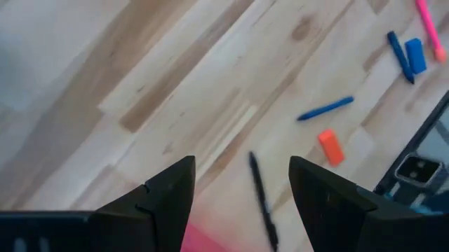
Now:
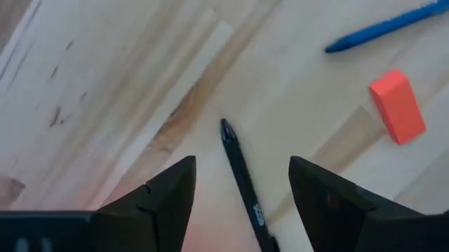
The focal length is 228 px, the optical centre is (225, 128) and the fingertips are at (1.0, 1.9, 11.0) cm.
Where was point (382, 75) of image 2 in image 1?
[323, 131]
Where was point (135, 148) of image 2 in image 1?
[205, 166]
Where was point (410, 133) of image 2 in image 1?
[338, 160]
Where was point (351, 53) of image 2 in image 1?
[308, 121]
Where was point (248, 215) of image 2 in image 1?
[260, 207]
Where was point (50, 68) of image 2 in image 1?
[169, 124]
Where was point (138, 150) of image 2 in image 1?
[206, 167]
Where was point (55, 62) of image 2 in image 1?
[173, 121]
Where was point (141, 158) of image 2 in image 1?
[207, 172]
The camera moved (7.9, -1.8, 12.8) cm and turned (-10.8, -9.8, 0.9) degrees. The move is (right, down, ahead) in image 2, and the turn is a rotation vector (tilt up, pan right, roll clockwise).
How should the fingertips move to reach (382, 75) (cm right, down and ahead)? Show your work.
Match in image 1: (323, 131)
Lens distortion: small
Without the rotation = (323, 131) rotated by (10.8, 9.8, -0.9) degrees = (375, 84)
Disparity in y = 84 − 75 = 9 px, too small to triangulate
Estimated depth ≈ 14.8 cm
Right of the camera = (x − centre x) × depth / focal length = (382 − 225) × 14.8 / 228 = 10.2 cm
Down from the camera = (y − centre y) × depth / focal length = (75 − 128) × 14.8 / 228 = -3.4 cm
From the fingertips = (right, down, depth) − fingertips = (10.2, -3.4, 14.8) − (1.0, 1.9, 11.0) = (9.2, -5.3, 3.8) cm
Between the fingers? no
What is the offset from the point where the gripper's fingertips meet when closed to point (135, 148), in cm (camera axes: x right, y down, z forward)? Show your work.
Match in image 1: (205, 166)
Lens distortion: small
Without the rotation = (205, 166) rotated by (10.8, 9.8, -0.9) degrees = (244, 123)
Disparity in x = 244 − 135 = 109 px
Pixels from centre = 244 − 225 = 19 px
Depth = (focal length × move right − pixels from centre × move ahead) / disparity = (228 × 7.9 − 19 × 12.8) / 109 = (1801.2 − 243.2) / 109 = 1558 / 109 = 14.3 cm
Right of the camera = (x − centre x) × depth / focal length = (135 − 225) × 14.3 / 228 = -5.6 cm
Down from the camera = (y − centre y) × depth / focal length = (148 − 128) × 14.3 / 228 = 1.3 cm
From the fingertips = (right, down, depth) − fingertips = (-5.6, 1.3, 14.3) − (1.0, 1.9, 11.0) = (-6.6, -0.6, 3.3) cm
Between the fingers? no
